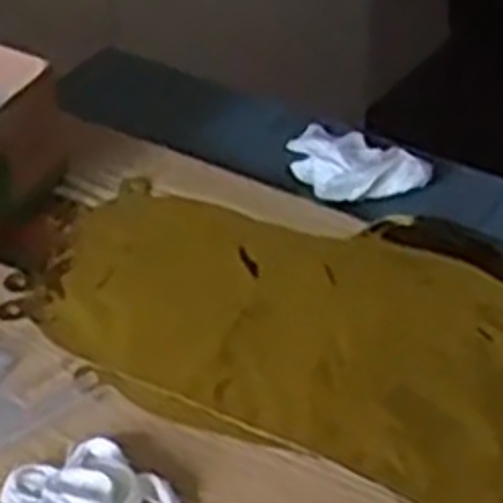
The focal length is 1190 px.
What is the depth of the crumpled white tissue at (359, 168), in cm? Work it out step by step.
Endpoints: (286, 148), (433, 175)
Actual size ≈ 8.6 cm
Size in pixels = √((433 − 286)² + (175 − 148)²) = 149 px
Distance = focal length × actual size / size in pixels = 1190 × 8.6 / 149 = 68.7 cm
